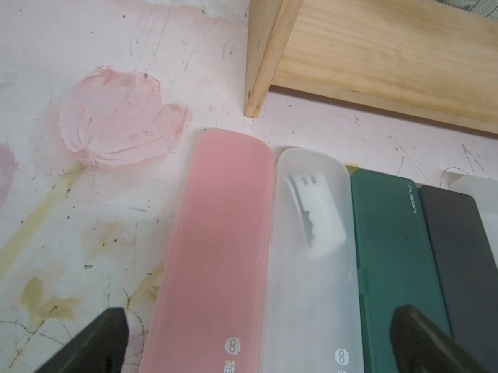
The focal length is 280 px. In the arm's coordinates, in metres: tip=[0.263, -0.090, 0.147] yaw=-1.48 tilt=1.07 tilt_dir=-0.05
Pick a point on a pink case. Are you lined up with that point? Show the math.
Pink case: at (199, 369)
Where the gripper would land if it went straight down: (216, 341)
Gap right in the image ≈ -0.010 m
Gap up in the image ≈ -0.014 m
Image right, in the arm's axes = (cos(yaw), sin(yaw)) = (cos(-1.48), sin(-1.48)) = (0.091, -0.996)
Image up, in the arm's axes = (-sin(yaw), cos(yaw)) = (0.996, 0.091)
Move = gap right × image right + gap up × image up = -0.010 × (0.091, -0.996) + (-0.014) × (0.996, 0.091) = (-0.015, 0.009) m
Target = tip + move = (0.263, -0.090) + (-0.015, 0.009) = (0.248, -0.081) m
Distance to move = √((-0.015)² + 0.009²) = 0.017 m
Lined up (within 0.02 m)? 0.017 < 0.02, so yes
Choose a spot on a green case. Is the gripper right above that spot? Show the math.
Green case: at (397, 270)
Where the gripper would land if it went straight down: (216, 341)
Gap right in the image ≈ 0.153 m
Gap up in the image ≈ 0.051 m
Image right, in the arm's axes = (cos(yaw), sin(yaw)) = (cos(-1.48), sin(-1.48)) = (0.091, -0.996)
Image up, in the arm's axes = (-sin(yaw), cos(yaw)) = (0.996, 0.091)
Move = gap right × image right + gap up × image up = 0.153 × (0.091, -0.996) + 0.051 × (0.996, 0.091) = (0.065, -0.148) m
Target = tip + move = (0.263, -0.090) + (0.065, -0.148) = (0.328, -0.238) m
Distance to move = √(0.065² + (-0.148)²) = 0.162 m
Lined up (within 0.02 m)? 0.162 ≥ 0.02, so no
